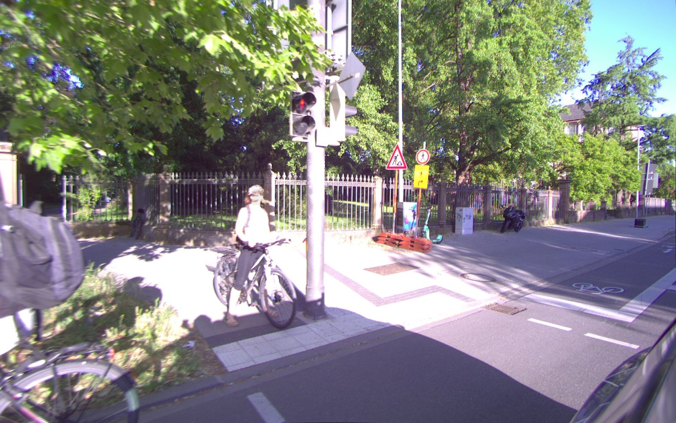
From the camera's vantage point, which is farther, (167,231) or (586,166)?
(586,166)

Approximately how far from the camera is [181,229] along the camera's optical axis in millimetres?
10592

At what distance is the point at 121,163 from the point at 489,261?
741 inches

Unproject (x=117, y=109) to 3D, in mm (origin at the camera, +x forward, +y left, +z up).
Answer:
(4235, 2625, 1137)

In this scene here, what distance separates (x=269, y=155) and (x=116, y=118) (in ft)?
71.9

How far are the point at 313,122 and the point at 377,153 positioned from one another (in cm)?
1087

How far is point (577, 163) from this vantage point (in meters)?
22.9

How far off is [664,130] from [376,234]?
46.2 metres

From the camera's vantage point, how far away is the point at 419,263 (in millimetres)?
8285

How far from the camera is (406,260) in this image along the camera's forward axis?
28.2ft

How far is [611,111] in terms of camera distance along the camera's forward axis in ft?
141

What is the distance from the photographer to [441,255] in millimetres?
9252

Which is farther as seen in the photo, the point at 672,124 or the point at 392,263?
the point at 672,124

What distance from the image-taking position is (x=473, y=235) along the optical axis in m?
13.2

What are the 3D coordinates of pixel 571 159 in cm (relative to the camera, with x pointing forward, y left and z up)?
(2307, -1569, 305)

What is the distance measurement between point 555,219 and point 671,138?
31.7 metres

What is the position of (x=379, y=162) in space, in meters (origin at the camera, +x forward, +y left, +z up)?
(13.68, -1.79, 1.70)

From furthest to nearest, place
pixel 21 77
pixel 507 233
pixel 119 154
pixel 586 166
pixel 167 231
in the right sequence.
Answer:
pixel 586 166 > pixel 119 154 > pixel 507 233 > pixel 167 231 > pixel 21 77

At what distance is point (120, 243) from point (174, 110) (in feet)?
25.5

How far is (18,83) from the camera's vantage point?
3.38 meters

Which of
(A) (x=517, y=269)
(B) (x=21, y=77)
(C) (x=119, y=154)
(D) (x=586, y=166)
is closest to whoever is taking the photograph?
(B) (x=21, y=77)

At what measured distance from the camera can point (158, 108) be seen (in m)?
4.95

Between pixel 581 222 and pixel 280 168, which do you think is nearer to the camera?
pixel 581 222
